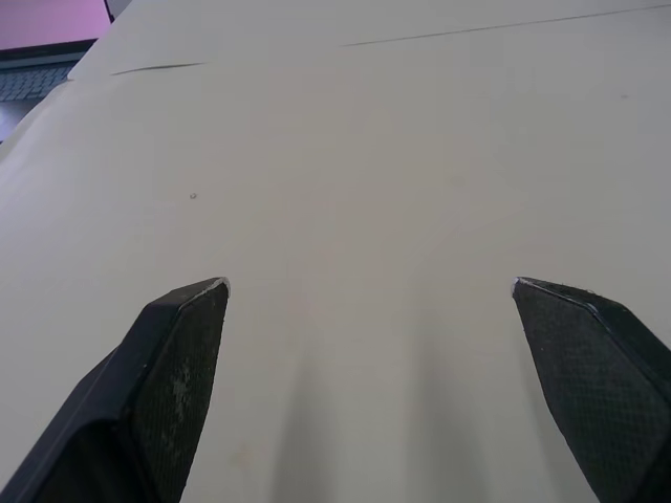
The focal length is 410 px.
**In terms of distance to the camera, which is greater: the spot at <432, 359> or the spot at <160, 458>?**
the spot at <432, 359>

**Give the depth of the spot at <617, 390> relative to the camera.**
about 2.5 inches

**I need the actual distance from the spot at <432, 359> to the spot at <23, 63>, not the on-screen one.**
about 39.8 inches

